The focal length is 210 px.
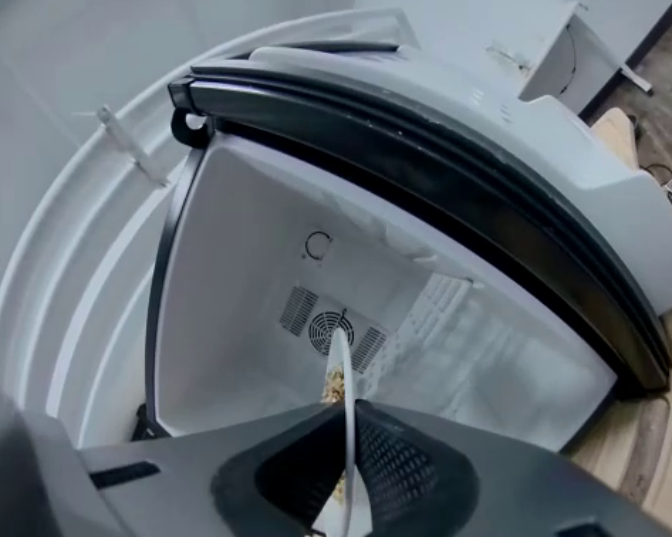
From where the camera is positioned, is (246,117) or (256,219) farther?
(256,219)

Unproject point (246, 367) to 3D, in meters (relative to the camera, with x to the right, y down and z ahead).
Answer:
(-0.185, 0.195, 0.393)

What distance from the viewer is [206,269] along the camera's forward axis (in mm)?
241

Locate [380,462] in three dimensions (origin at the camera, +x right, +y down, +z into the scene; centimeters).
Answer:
(1.8, 8.2, 6.9)

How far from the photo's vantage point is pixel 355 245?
0.34 m

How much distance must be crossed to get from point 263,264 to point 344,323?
16.8 cm

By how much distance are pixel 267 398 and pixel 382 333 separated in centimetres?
26.0

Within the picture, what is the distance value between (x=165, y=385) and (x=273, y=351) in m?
0.19

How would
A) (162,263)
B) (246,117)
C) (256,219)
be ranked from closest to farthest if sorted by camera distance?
1. (246,117)
2. (162,263)
3. (256,219)

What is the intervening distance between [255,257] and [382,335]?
0.796 ft

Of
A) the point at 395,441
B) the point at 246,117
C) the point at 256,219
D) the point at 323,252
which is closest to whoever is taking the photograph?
the point at 395,441

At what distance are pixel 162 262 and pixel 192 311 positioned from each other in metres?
0.10

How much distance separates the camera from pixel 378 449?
0.07 meters

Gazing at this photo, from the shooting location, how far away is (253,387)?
0.37 metres

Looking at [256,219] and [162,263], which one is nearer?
[162,263]

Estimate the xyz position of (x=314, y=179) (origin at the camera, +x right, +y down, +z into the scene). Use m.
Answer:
(-0.015, -0.059, 0.141)

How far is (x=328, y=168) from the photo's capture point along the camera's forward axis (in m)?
0.14

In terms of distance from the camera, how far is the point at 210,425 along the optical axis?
25.9cm

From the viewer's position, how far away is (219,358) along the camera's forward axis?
36.0cm

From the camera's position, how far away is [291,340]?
369 mm

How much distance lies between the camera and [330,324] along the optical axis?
1.156ft

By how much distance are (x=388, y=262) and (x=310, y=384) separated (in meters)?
0.27

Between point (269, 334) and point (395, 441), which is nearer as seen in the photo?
point (395, 441)
